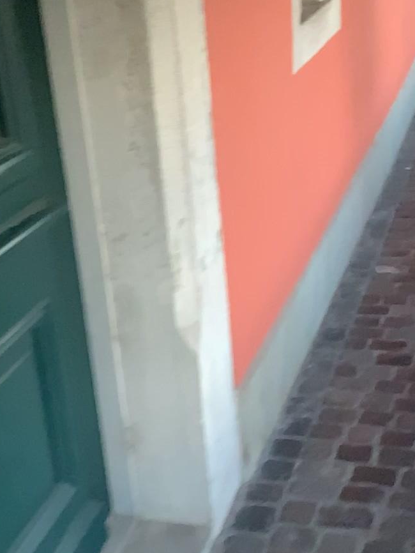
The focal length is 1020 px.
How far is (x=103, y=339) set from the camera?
7.17 ft

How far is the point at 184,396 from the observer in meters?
2.19

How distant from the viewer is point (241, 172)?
243 centimetres

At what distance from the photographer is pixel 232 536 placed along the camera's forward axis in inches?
90.8

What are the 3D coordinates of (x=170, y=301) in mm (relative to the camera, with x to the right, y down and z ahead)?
(-77, 51, 2120)

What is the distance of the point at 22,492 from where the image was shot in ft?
6.28

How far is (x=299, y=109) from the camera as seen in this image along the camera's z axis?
3039mm

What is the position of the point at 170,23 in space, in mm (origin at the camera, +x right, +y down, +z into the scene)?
(-72, -487, 1973)

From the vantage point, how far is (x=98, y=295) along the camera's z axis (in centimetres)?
215

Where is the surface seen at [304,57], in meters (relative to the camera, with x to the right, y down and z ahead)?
(0.30, -0.67, 3.13)

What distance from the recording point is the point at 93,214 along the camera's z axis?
2.08 m

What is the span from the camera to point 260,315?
8.62 ft
